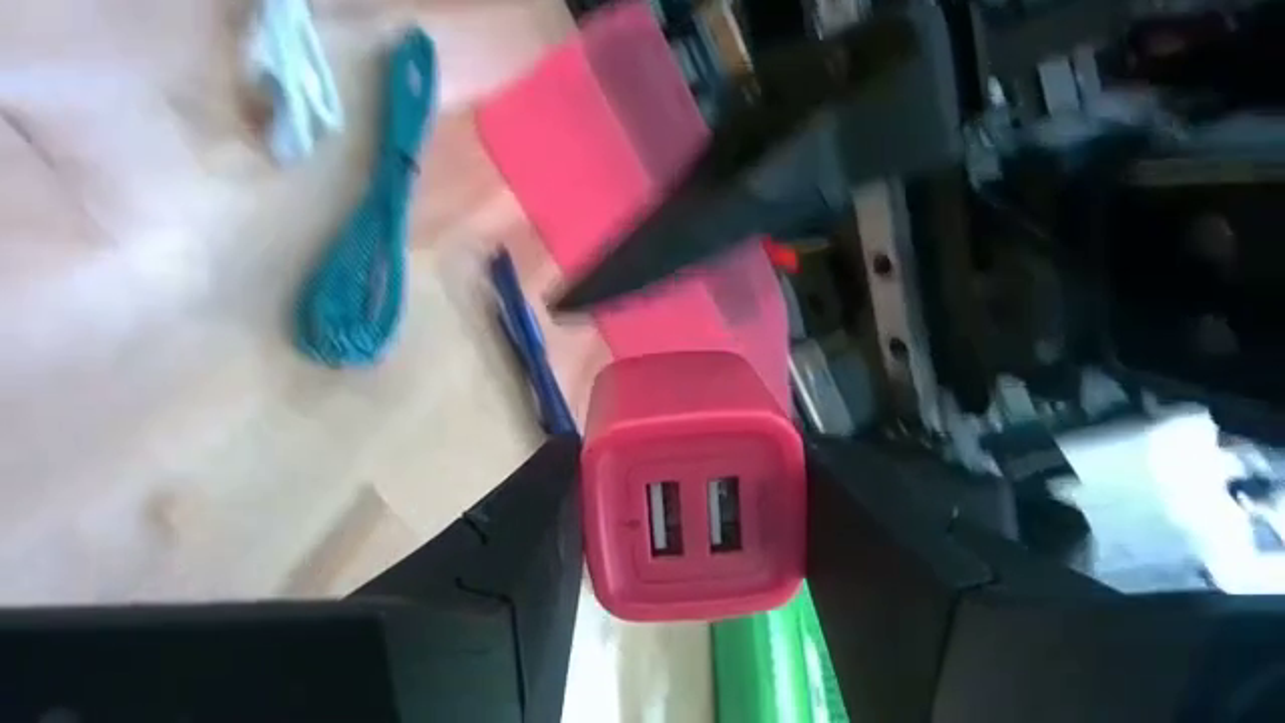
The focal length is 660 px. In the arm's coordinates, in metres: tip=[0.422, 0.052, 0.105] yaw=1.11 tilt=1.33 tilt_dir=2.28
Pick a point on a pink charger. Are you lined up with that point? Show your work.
Pink charger: pixel (691, 483)
Spot straight below the gripper: (252, 611)
Gap right in the image ≈ -0.011 m (measured in the arm's xy plane; from this camera angle, the point appears right of the landing spot)
Gap up in the image ≈ -0.011 m (measured in the arm's xy plane; from this camera angle, the point appears above the landing spot)
Image right, in the arm's axes = (cos(yaw), sin(yaw)) = (cos(1.11), sin(1.11)) = (0.445, 0.896)
Image up, in the arm's axes = (-sin(yaw), cos(yaw)) = (-0.896, 0.445)
Move = gap right * image right + gap up * image up = -0.011 * (0.445, 0.896) + (-0.011) * (-0.896, 0.445) = (0.005, -0.015) m
New position = tip + move = (0.422, 0.052) + (0.005, -0.015) = (0.427, 0.037) m
Distance to move = sqrt(0.005^2 + (-0.015)^2) = 0.016 m
Lined up (within 0.02 m)? 0.016 < 0.02, so yes
